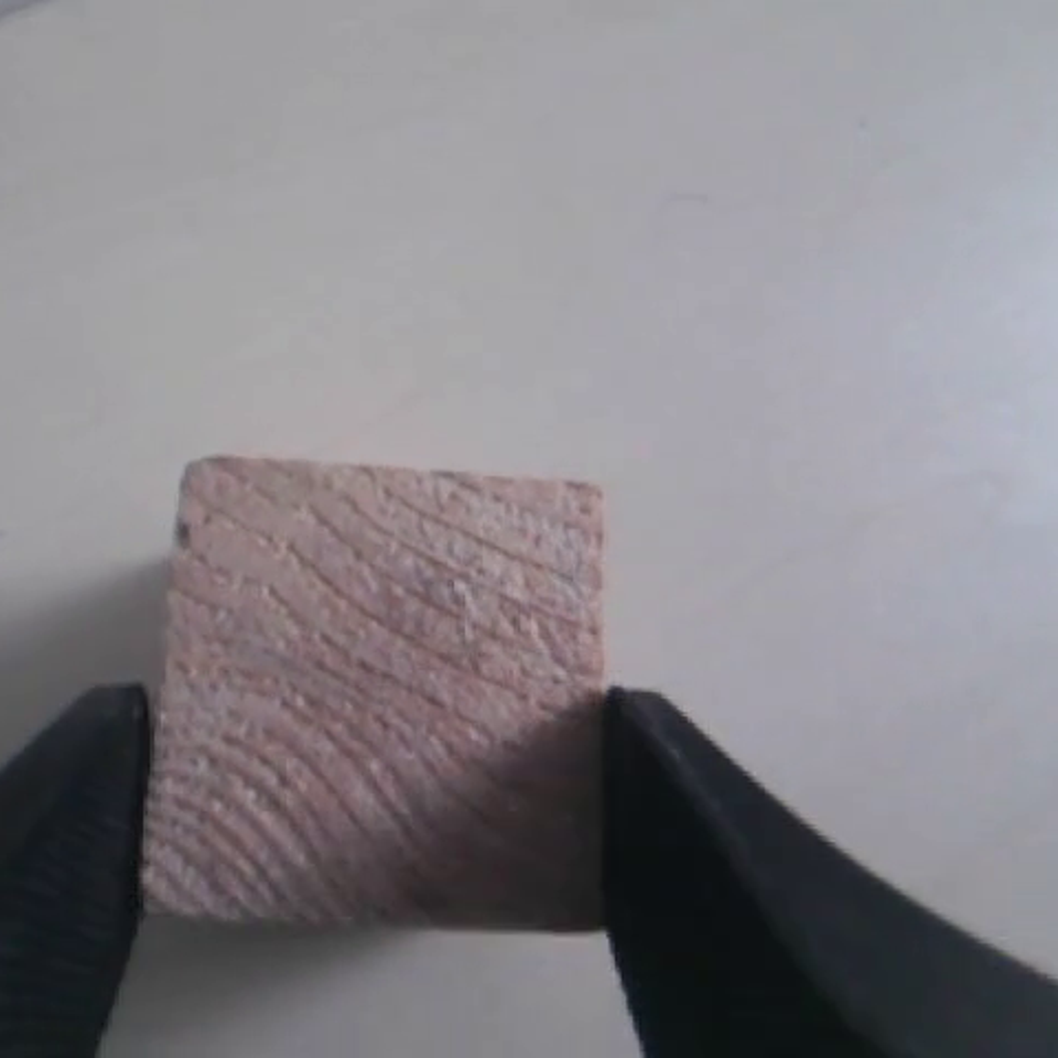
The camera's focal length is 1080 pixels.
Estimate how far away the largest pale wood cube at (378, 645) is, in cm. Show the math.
Physical span ≈ 4.8 cm
Endpoints: (371, 922), (383, 468)
Apparent span = √((383 − 371)² + (922 − 468)²) = 454 px
Depth = focal length × physical span ÷ apparent span = 1080 × 4.8 ÷ 454 = 11.4 cm
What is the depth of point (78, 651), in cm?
16.7
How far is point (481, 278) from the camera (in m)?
0.195
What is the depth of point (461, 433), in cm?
18.6
